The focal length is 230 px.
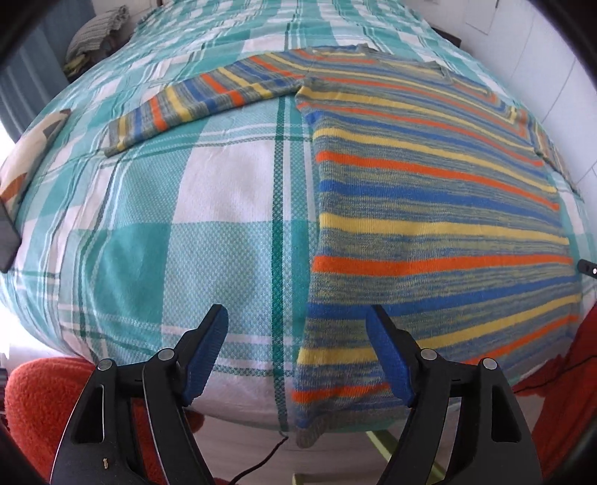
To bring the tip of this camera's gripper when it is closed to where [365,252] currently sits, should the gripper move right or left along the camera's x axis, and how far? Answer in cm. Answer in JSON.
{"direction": "right", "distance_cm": 4.3}

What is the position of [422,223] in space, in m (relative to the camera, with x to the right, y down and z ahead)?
(0.089, -0.016, 0.144)

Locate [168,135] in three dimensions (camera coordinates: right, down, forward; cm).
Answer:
(-12.9, -11.3, 18.9)

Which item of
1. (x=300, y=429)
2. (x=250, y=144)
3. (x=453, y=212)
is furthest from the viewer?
(x=250, y=144)

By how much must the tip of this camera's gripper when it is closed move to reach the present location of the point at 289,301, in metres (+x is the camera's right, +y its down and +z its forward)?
(-0.003, -0.003, 0.001)

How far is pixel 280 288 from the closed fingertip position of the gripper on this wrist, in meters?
0.014

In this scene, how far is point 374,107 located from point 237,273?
20.7cm

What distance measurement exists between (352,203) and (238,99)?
0.552ft

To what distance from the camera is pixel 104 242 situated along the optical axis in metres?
0.142

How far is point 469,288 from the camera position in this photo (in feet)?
0.415

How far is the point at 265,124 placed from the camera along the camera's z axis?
18.7 centimetres

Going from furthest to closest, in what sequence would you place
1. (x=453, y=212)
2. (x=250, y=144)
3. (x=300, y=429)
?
(x=250, y=144), (x=453, y=212), (x=300, y=429)

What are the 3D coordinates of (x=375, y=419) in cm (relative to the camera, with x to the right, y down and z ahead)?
(5.8, 12.5, 12.5)

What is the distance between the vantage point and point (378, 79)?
0.229m

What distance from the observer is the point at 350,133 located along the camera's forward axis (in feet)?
0.556

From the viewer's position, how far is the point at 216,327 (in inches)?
3.75

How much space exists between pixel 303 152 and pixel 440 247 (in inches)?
4.89

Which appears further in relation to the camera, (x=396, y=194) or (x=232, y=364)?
(x=396, y=194)

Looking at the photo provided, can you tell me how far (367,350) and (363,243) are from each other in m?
0.065

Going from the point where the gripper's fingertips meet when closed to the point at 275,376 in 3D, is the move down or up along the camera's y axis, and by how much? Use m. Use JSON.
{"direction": "down", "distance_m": 0.044}

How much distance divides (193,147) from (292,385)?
0.202 metres

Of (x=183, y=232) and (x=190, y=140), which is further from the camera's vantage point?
(x=190, y=140)

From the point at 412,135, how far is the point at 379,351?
0.627 feet

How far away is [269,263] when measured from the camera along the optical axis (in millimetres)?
138

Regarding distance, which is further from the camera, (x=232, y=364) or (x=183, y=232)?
(x=183, y=232)

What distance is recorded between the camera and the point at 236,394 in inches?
4.89

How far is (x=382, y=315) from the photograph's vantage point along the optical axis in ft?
0.317
